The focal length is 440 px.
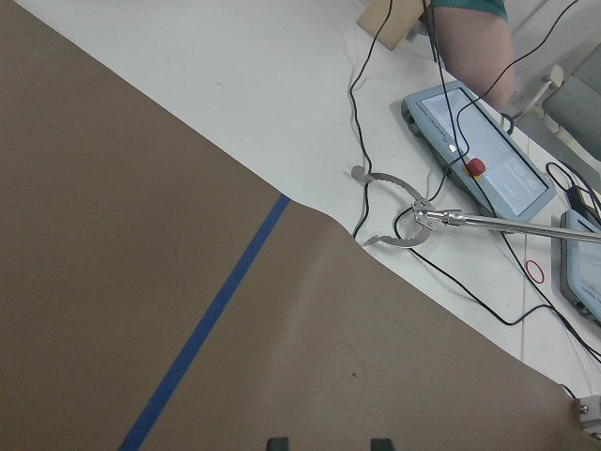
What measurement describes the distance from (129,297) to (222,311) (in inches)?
2.56

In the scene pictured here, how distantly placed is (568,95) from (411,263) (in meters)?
1.731

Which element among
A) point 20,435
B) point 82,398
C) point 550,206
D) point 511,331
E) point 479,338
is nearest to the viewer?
point 20,435

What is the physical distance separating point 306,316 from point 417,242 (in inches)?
11.57

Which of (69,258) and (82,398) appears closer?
(82,398)

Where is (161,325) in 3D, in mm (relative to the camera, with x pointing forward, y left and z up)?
(295, 94, -66)

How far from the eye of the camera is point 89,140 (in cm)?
34.0

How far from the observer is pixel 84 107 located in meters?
0.352

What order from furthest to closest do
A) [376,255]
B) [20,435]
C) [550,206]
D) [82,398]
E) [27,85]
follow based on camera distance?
[550,206]
[376,255]
[27,85]
[82,398]
[20,435]

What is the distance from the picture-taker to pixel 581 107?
1.863m

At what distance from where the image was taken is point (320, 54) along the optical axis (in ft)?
2.476

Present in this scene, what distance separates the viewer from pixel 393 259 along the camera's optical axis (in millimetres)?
587

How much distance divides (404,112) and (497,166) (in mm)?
195

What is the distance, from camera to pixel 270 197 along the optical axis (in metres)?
0.396

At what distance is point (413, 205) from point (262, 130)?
24.1cm

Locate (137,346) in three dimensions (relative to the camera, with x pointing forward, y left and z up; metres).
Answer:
(0.281, 0.105, -0.076)

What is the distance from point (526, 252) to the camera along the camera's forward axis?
0.749m

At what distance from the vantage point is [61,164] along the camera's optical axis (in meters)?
0.319

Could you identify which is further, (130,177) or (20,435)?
(130,177)

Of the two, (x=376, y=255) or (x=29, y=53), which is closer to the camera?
(x=29, y=53)

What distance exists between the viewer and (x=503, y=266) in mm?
699

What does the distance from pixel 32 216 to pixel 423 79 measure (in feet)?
2.584

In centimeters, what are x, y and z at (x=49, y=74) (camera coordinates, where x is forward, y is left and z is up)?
(35.2, 20.4, 12.4)
